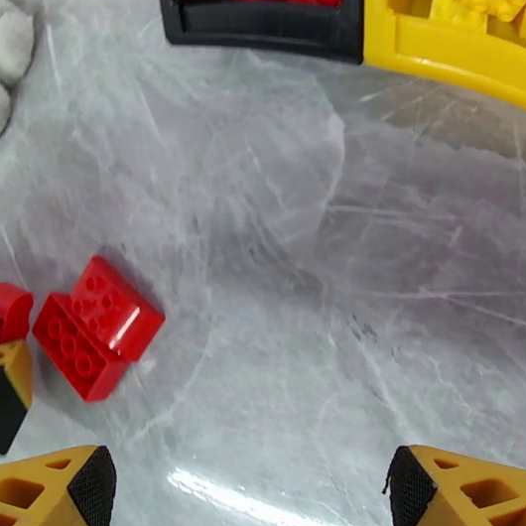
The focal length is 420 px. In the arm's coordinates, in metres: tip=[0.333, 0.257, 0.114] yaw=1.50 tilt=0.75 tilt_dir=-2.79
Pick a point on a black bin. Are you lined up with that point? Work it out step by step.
Black bin: pixel (257, 23)
Spot straight below the gripper: (335, 407)
Offset right in the image ≈ -0.019 m
Offset up in the image ≈ 0.189 m
Image right, in the arm's axes = (cos(yaw), sin(yaw)) = (cos(1.50), sin(1.50)) = (0.071, 0.997)
Image up, in the arm's axes = (-sin(yaw), cos(yaw)) = (-0.997, 0.071)
Move = offset right × image right + offset up × image up = -0.019 × (0.071, 0.997) + 0.189 × (-0.997, 0.071) = (-0.190, -0.006) m
Target = tip + move = (0.333, 0.257) + (-0.190, -0.006) = (0.143, 0.251) m
Length of the move = √((-0.190)² + (-0.006)²) = 0.190 m
Lined up (within 0.02 m)? 0.190 ≥ 0.02, so no
